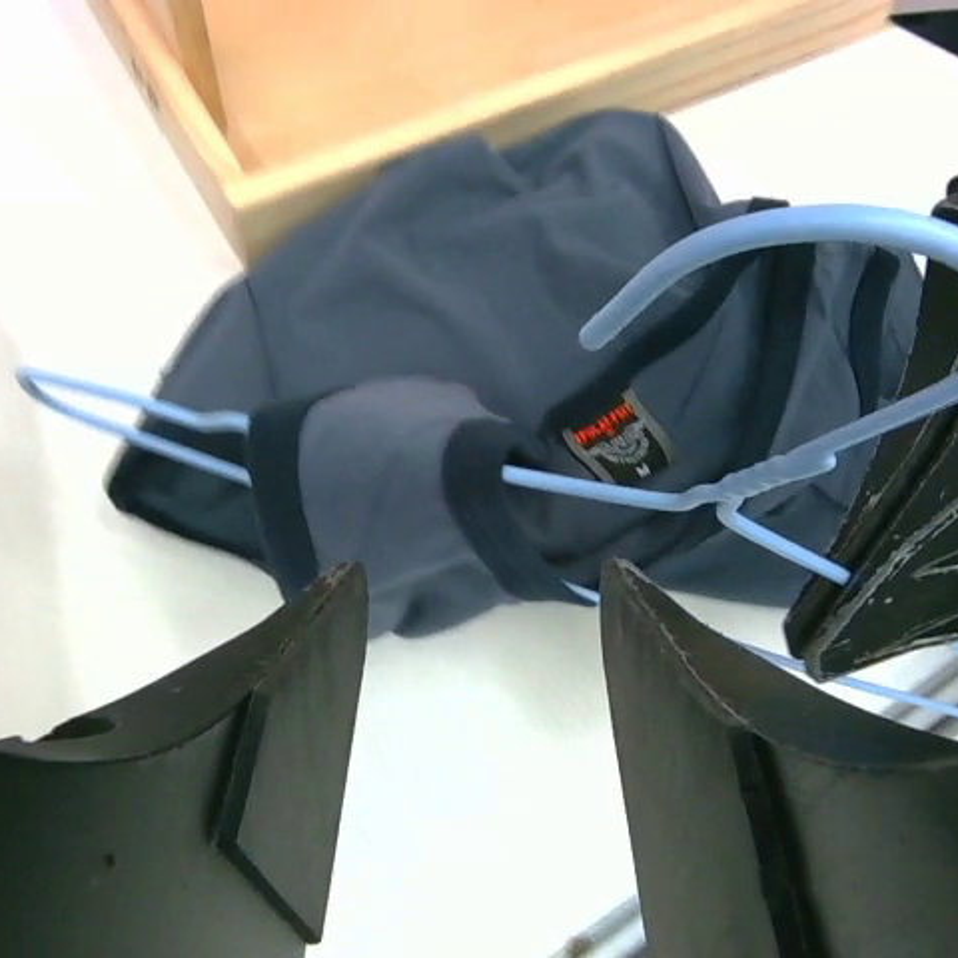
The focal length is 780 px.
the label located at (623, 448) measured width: 0.037 m
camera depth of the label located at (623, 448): 0.351 m
